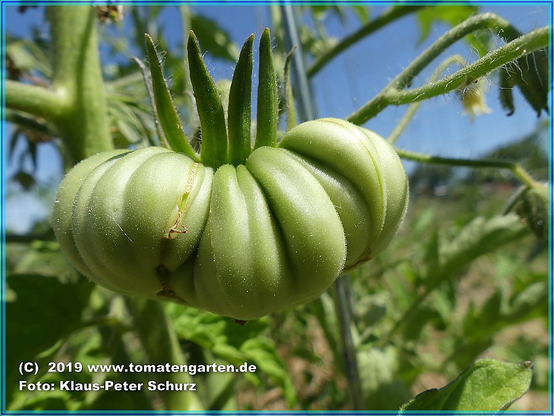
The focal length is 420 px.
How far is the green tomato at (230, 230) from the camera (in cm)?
8.3
